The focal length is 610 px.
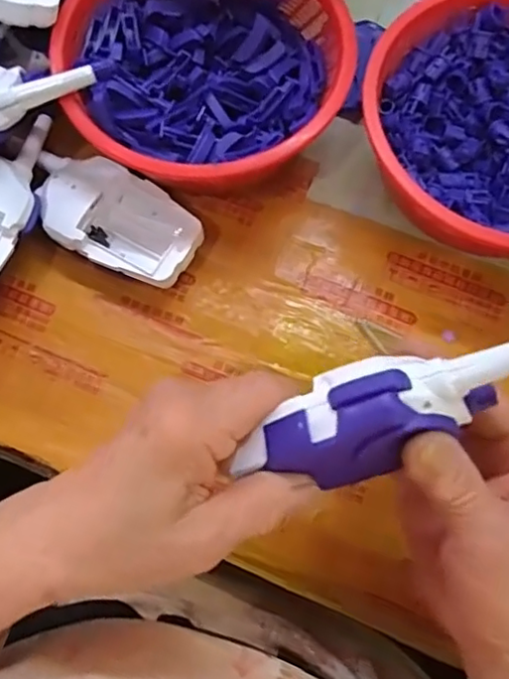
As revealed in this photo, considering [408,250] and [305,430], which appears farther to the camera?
[408,250]

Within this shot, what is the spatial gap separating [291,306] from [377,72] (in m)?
0.153

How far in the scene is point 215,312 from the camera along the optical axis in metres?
0.398

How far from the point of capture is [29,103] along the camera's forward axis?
34.5cm

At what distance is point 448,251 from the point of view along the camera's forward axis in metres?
0.410

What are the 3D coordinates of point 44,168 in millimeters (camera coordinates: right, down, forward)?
(-141, -115, 396)

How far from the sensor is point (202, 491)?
0.254 meters

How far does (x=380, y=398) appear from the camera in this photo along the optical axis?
24.6 cm

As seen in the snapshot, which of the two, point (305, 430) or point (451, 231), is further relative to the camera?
point (451, 231)

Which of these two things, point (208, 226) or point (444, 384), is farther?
point (208, 226)

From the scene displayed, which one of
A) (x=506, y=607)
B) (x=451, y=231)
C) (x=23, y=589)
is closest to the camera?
(x=23, y=589)

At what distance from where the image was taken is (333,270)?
0.408 meters

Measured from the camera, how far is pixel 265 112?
1.252ft

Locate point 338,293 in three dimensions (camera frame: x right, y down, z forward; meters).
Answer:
(0.055, -0.031, 0.403)

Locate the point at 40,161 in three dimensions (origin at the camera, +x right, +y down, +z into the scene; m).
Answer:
(-0.144, -0.120, 0.396)

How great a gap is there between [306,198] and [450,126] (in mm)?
105

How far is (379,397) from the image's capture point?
0.246m

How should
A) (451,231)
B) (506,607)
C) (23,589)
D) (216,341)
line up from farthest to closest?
(216,341) > (451,231) > (506,607) > (23,589)

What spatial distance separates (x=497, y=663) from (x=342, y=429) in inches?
4.78

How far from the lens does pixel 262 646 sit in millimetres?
355

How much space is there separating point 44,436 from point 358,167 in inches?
10.93

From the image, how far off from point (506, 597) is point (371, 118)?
253 mm

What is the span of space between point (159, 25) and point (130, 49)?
0.031m
